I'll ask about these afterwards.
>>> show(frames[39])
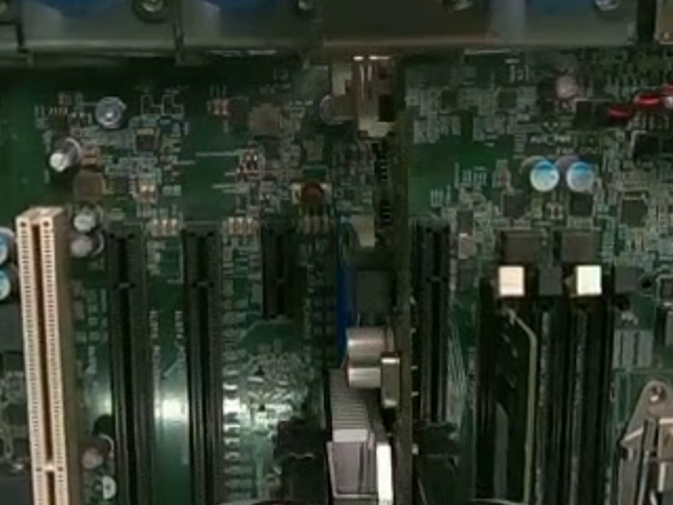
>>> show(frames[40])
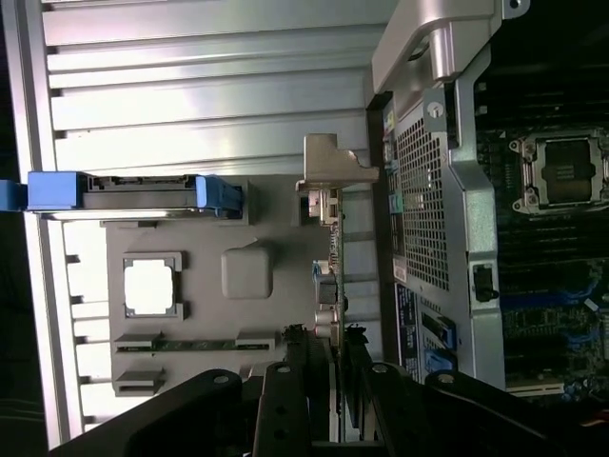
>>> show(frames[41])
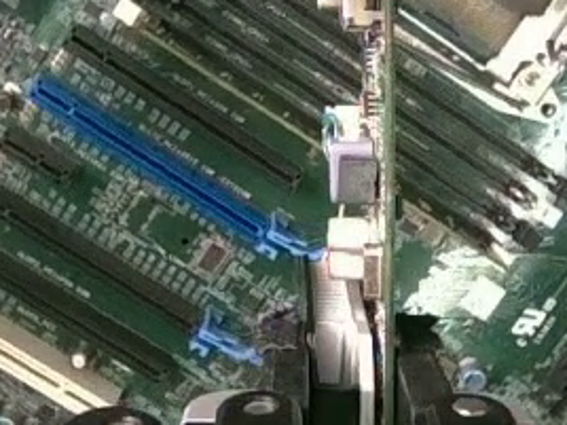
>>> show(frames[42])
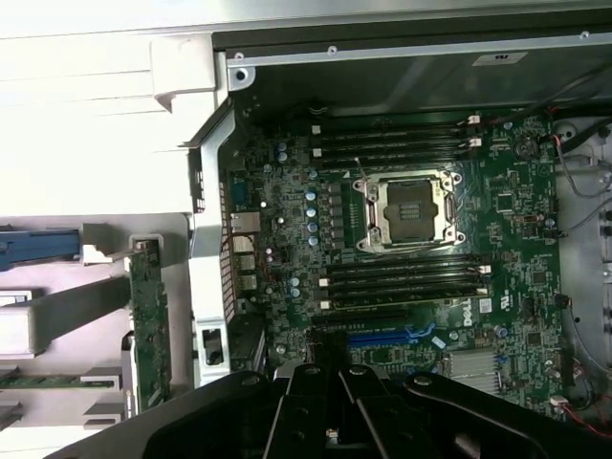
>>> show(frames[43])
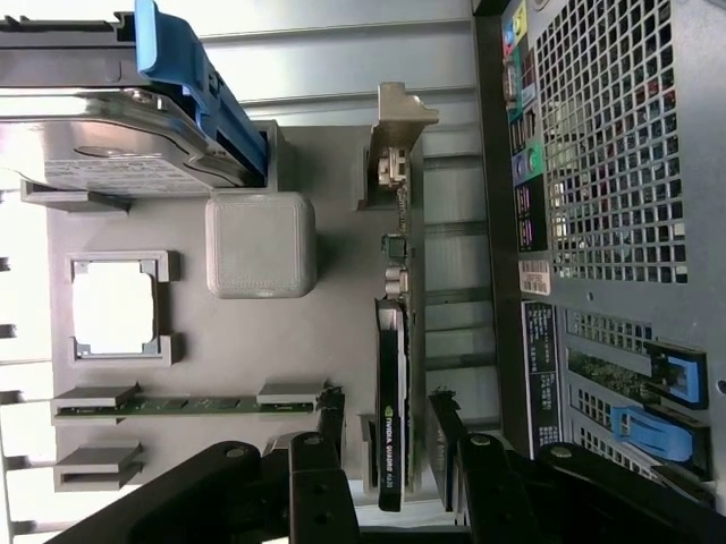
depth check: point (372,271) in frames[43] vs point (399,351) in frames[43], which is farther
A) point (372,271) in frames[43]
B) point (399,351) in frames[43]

A

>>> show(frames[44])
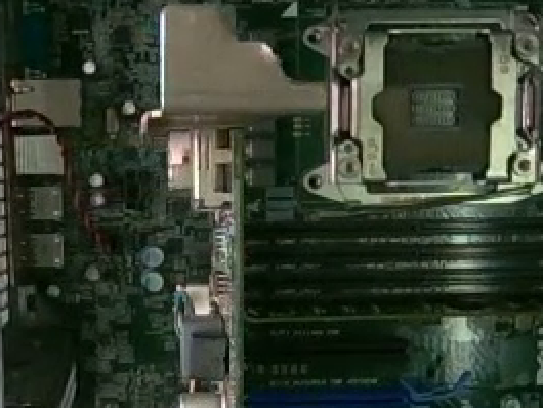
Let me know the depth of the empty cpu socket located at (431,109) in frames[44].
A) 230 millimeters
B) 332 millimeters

B

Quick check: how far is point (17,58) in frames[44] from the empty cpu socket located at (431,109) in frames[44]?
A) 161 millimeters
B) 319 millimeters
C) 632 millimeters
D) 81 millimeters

A

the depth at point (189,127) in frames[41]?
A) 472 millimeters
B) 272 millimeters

B

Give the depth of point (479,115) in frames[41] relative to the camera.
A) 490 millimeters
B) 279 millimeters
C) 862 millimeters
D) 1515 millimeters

B

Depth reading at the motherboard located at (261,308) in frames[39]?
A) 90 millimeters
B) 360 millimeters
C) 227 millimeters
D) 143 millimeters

C

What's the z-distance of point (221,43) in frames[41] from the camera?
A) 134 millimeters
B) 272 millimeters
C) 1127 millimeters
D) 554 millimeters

B

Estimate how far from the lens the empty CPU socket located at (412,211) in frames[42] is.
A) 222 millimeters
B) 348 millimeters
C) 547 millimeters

B

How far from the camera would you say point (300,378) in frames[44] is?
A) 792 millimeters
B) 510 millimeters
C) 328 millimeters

C

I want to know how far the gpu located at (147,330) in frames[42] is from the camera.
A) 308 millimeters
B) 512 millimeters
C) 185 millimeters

A

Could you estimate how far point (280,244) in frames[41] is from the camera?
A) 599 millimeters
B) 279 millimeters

B

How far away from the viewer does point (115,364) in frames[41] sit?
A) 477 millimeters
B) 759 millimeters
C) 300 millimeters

C

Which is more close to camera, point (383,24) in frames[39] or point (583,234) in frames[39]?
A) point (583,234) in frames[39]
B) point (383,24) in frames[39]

B

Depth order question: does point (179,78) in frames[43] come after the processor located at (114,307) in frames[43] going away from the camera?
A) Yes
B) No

B

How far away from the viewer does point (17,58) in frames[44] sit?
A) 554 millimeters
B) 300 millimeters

B

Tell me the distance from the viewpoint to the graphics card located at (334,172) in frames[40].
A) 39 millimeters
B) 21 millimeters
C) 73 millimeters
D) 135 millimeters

D

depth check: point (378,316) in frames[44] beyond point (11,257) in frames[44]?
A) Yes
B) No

A

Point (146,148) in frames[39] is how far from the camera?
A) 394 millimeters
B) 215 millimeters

B

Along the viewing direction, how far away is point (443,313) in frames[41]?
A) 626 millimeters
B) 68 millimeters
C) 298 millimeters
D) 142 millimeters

C

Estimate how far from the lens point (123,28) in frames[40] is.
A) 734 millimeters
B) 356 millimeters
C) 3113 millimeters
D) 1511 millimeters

B

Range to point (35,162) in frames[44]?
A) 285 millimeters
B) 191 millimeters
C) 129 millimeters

A

